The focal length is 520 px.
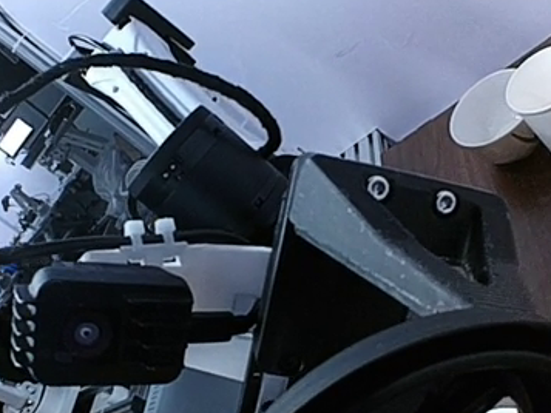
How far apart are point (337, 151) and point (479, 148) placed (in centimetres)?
37.1

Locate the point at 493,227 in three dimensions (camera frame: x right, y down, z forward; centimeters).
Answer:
(6.0, 0.5, 13.7)

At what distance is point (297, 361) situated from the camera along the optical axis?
0.164m

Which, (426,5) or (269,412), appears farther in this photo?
(426,5)

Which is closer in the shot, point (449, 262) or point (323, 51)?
point (449, 262)

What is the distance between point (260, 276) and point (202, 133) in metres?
0.079

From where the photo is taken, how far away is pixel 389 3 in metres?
0.695

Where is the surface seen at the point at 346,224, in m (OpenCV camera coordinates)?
(0.017, 0.004, 0.127)

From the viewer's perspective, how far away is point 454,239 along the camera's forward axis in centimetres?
14.7

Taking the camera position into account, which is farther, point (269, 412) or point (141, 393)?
point (141, 393)

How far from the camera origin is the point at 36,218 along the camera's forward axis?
11.937 feet

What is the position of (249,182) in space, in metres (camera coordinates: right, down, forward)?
(-0.012, -0.011, 0.235)

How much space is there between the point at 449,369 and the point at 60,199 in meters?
4.040

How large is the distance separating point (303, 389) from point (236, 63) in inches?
29.88

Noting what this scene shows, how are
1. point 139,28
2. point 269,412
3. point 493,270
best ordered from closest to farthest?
1. point 269,412
2. point 493,270
3. point 139,28

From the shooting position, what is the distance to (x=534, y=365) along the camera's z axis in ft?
0.271

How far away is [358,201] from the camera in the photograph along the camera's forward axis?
0.425 ft

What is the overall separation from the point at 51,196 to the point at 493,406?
4.130m

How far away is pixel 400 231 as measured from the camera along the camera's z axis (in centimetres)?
12.0

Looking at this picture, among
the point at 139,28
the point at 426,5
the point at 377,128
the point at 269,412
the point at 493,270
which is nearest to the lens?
the point at 269,412

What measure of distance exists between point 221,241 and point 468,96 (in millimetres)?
465

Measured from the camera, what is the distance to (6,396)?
955 mm

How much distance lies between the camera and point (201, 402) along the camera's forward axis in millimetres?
724
